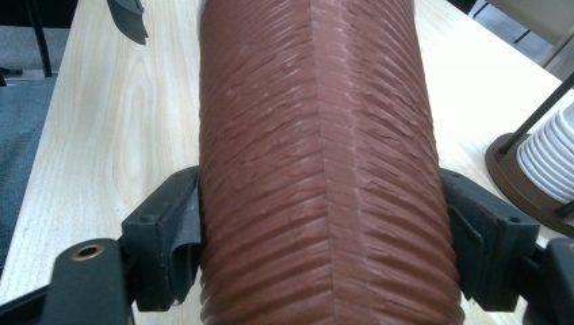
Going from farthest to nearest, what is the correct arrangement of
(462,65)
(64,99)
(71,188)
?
(462,65) → (64,99) → (71,188)

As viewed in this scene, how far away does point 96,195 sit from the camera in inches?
7.39

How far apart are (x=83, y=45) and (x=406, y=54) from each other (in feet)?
1.067

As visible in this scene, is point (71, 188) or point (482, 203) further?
point (71, 188)

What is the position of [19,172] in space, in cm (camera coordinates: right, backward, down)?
(-22.9, -25.1, 0.9)

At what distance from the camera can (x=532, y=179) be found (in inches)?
9.34

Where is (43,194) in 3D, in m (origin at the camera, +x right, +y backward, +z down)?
(-0.152, -0.183, 0.020)

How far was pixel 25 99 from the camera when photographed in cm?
27.7

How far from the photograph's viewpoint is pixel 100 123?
0.227 metres

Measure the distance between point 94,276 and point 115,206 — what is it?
0.499 feet

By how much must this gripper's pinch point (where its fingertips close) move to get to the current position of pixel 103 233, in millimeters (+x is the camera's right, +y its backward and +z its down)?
(-117, -60, 35)

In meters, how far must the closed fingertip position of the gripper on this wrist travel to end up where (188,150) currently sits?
0.139

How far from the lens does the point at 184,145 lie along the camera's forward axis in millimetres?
226

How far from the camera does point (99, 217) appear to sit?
179 mm

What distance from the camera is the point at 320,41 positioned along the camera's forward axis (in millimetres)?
65

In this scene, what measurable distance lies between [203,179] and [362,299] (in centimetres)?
4.7

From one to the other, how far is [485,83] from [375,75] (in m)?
0.378

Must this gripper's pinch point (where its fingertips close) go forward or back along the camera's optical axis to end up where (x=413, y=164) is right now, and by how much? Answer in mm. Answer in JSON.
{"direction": "back", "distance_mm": 46}

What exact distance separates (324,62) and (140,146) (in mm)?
194

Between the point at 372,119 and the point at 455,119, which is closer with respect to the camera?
the point at 372,119

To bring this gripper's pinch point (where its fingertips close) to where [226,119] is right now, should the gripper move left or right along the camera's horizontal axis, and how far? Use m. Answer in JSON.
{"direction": "left", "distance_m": 0.023}

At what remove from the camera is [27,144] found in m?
0.256

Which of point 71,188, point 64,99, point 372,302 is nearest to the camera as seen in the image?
point 372,302

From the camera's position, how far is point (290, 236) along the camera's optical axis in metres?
0.056

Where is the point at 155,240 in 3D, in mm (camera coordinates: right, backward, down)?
(-27, -61, 16)

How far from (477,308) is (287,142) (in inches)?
7.43
